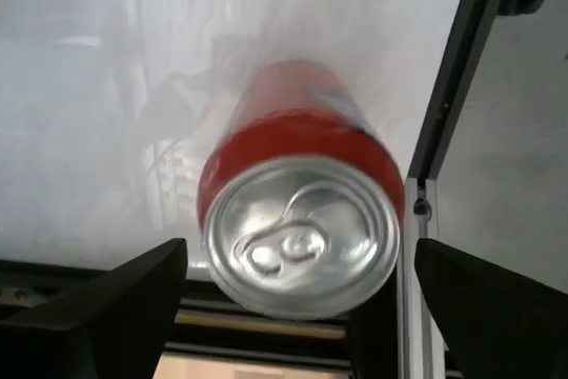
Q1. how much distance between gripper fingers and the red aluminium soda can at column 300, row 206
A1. 2 centimetres

